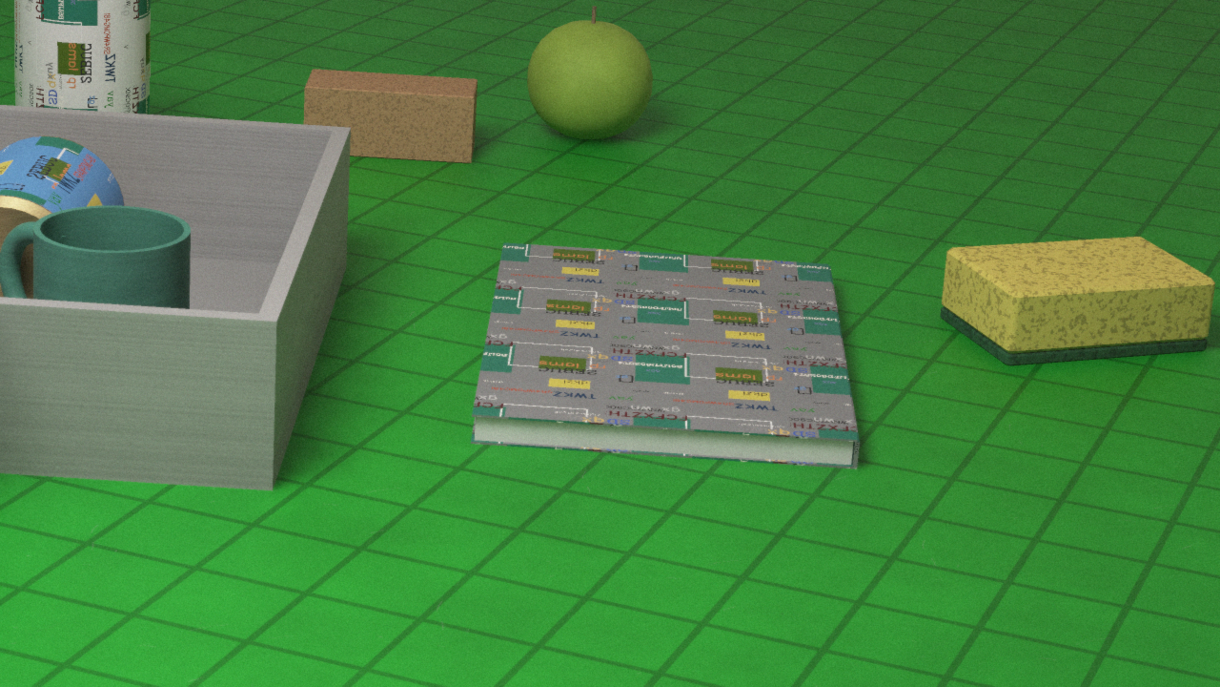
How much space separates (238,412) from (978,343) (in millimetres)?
415

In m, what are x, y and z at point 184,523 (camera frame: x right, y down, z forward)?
(-0.173, 0.073, 1.167)

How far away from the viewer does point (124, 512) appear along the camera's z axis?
117.3 centimetres

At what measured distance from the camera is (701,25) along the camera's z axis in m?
2.05

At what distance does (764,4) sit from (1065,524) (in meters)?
0.96

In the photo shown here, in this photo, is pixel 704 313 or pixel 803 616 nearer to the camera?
pixel 803 616

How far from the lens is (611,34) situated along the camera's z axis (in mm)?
1719

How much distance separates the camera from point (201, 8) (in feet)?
6.57

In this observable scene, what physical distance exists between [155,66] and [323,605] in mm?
814

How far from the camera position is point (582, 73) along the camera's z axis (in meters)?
1.71

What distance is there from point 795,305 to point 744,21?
0.67m

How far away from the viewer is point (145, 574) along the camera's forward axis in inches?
44.01

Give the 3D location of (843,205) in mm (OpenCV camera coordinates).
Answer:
(134, -79, 1648)

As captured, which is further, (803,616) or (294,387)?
(294,387)

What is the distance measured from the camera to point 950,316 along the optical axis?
1458 millimetres

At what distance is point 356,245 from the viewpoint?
4.995 ft

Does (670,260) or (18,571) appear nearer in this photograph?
(18,571)
